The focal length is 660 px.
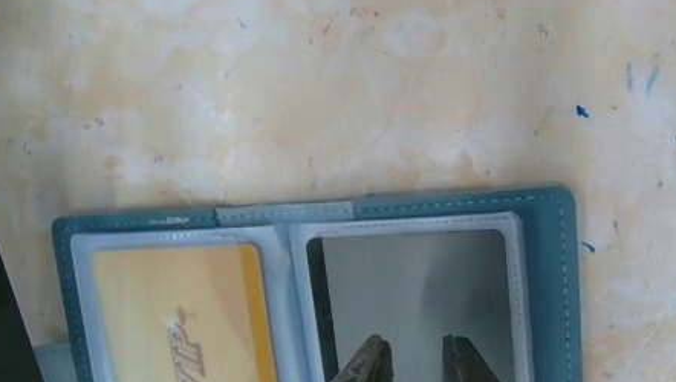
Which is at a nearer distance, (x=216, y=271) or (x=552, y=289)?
(x=552, y=289)

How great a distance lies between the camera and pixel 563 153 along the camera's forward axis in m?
0.163

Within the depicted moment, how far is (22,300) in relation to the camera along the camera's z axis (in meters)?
0.232

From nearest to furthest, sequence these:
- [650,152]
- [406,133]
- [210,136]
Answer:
[650,152] < [406,133] < [210,136]

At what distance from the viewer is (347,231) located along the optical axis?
0.576 ft

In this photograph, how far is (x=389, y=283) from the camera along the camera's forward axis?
0.173m

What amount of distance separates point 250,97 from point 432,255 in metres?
0.069

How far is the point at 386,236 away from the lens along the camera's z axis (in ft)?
0.563

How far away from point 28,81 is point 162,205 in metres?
0.057

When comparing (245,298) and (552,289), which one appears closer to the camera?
(552,289)

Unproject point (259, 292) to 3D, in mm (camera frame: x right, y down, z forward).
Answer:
(-21, 28, 187)

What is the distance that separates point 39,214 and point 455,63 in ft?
0.464

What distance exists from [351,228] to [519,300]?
4.8 cm

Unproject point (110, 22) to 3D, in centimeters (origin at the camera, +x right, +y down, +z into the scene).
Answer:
(-6.4, -4.8, 20.7)

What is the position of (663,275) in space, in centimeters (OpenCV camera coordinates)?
(8.2, 2.1, 15.7)

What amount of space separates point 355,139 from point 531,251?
56 millimetres

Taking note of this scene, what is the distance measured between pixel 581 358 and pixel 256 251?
93mm

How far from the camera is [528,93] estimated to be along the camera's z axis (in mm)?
165

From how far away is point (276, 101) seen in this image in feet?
0.625

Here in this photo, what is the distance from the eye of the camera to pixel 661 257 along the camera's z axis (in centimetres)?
15.6

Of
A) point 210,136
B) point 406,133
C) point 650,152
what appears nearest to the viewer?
point 650,152

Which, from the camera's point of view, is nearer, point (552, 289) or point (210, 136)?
point (552, 289)

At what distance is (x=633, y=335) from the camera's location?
16.1cm
